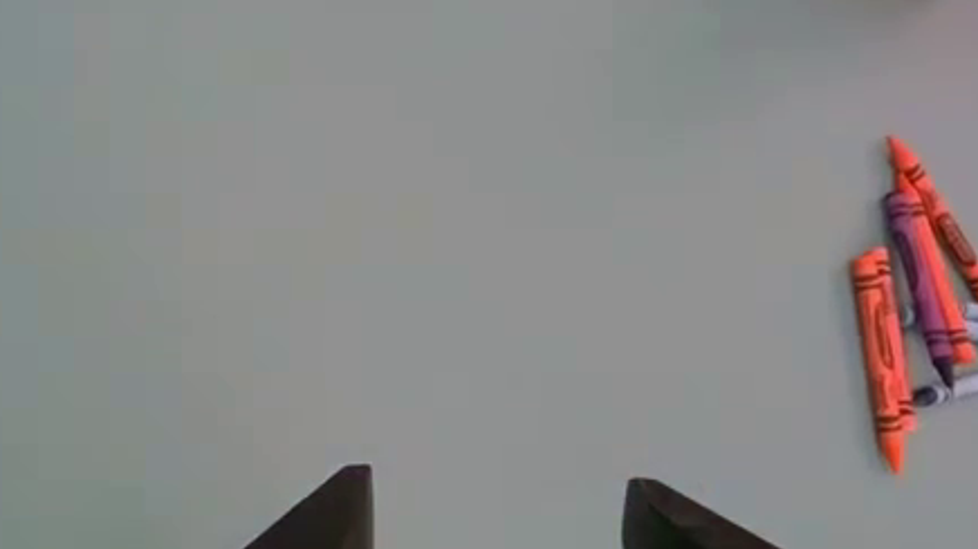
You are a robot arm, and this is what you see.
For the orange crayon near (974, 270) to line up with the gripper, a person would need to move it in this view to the left.
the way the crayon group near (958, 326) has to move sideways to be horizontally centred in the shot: left.
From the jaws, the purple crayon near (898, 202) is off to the right as seen in the photo.
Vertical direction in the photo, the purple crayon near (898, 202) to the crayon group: down.
